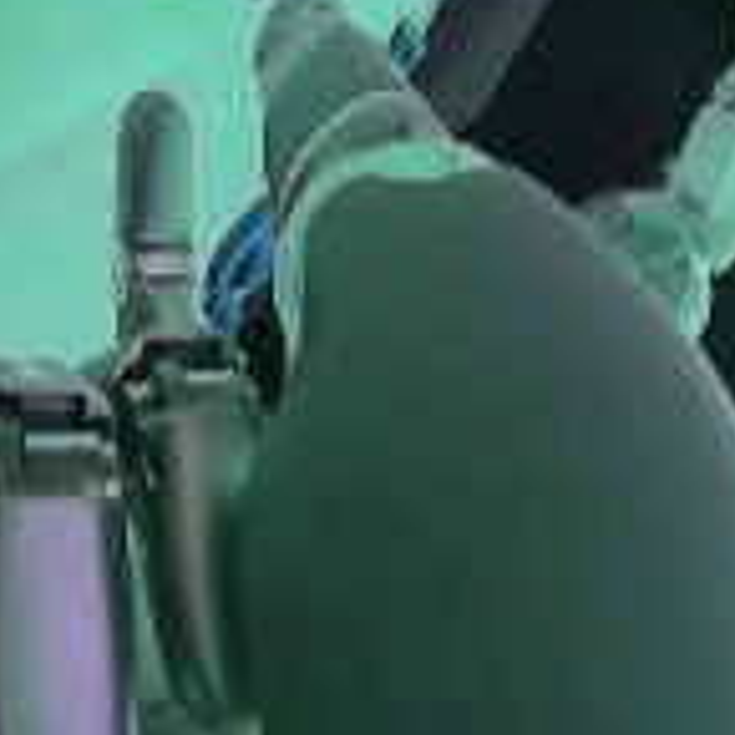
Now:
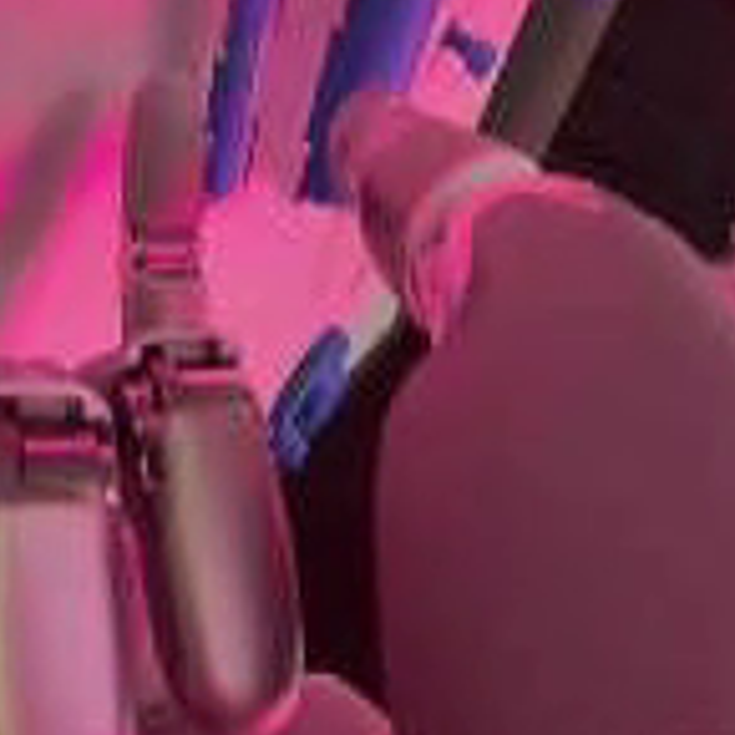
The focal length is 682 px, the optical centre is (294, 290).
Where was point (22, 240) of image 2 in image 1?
out of view
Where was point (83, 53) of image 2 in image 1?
out of view
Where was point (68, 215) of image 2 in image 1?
out of view
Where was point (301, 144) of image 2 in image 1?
out of view
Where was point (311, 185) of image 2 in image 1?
out of view
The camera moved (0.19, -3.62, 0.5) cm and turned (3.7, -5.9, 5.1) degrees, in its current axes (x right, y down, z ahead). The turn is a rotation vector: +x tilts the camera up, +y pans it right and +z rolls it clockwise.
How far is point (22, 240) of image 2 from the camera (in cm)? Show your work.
In image 1: out of view, so can't triangulate
Depth by eye ~ 13.6 cm
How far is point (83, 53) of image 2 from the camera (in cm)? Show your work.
In image 1: out of view, so can't triangulate
Depth by eye ~ 12.3 cm
